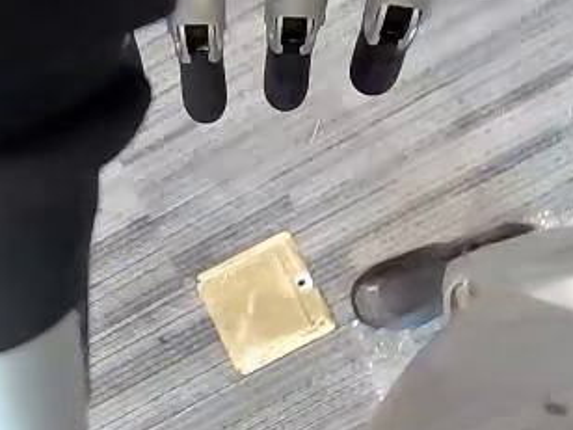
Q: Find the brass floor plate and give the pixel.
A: (266, 300)
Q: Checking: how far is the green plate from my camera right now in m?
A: green plate not found
